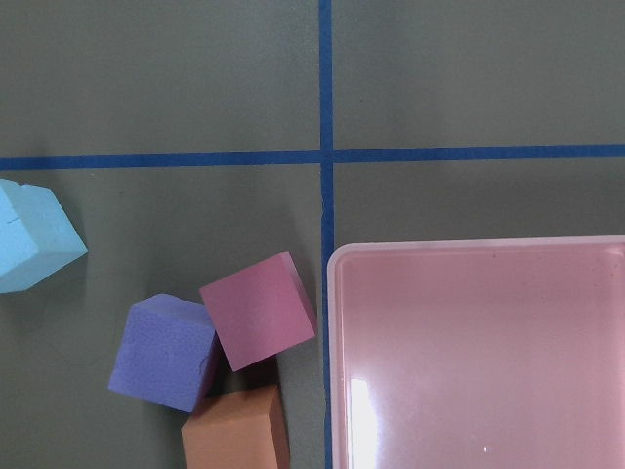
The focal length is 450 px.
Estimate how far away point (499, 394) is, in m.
0.347
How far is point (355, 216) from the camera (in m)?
0.354
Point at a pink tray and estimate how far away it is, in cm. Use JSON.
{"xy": [479, 351], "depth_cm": 34.8}
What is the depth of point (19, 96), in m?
0.361
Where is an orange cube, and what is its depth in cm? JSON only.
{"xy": [235, 430], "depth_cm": 29.8}
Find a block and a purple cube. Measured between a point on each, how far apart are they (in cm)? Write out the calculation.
Block: pixel (40, 241), depth: about 31.0 cm
Purple cube: pixel (166, 363), depth: about 29.8 cm
Gap across the image: about 12.2 cm
Depth gap = 31.0 - 29.8 = 1.2 cm
Total distance = sqrt(gap across the image^2 + depth gap^2) = sqrt(12.2^2 + 1.2^2) = 12.3 cm
